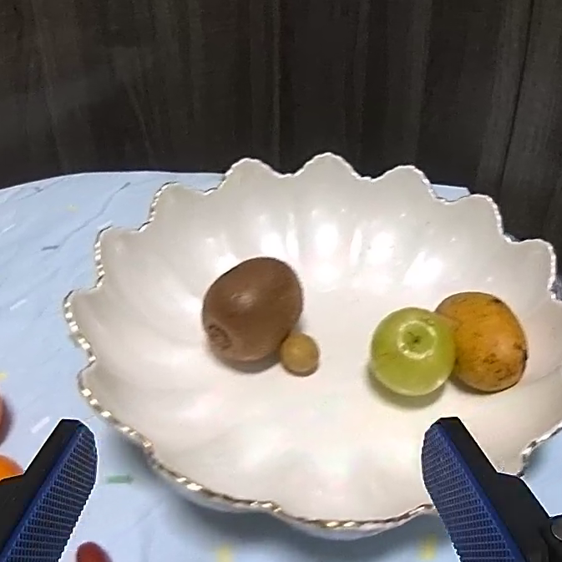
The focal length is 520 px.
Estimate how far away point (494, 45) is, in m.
0.41
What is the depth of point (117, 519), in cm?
23.4
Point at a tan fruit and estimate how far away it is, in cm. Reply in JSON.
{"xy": [489, 334], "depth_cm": 26.2}
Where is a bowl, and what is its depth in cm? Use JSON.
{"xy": [322, 450], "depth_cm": 25.8}
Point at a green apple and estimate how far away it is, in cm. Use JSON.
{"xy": [415, 341], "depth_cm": 26.2}
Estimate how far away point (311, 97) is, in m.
0.68
